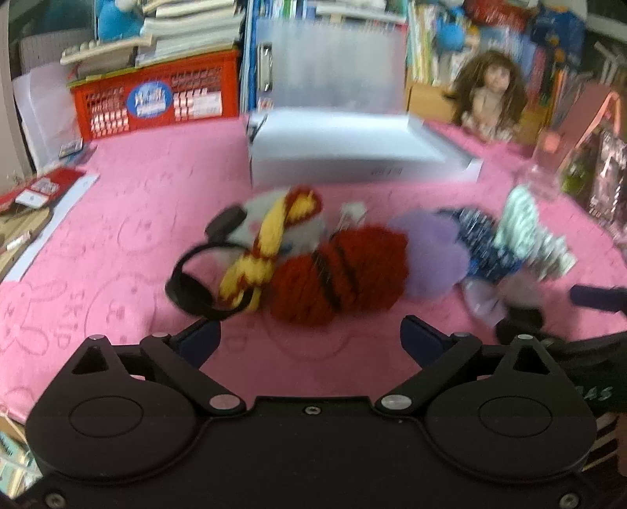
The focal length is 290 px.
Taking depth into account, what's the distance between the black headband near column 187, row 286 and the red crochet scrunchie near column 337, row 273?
A straight line from the black headband near column 187, row 286 to the red crochet scrunchie near column 337, row 273 would be 8.6 centimetres long.
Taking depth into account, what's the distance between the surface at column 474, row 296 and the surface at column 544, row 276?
A straight line from the surface at column 474, row 296 to the surface at column 544, row 276 would be 10.2 centimetres long.
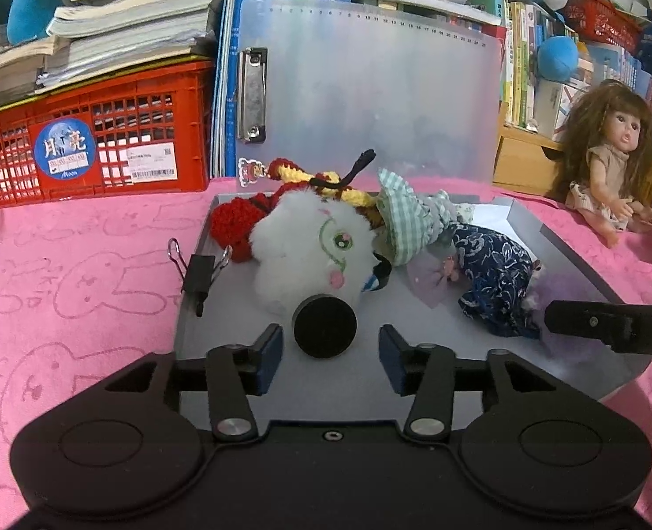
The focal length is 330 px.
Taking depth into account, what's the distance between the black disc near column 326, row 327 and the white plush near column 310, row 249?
A straight line from the black disc near column 326, row 327 to the white plush near column 310, row 249 would be 4.7 centimetres long.
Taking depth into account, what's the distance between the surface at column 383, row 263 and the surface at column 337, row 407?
A straight line from the surface at column 383, row 263 to the surface at column 337, row 407 would be 11.2 centimetres long.
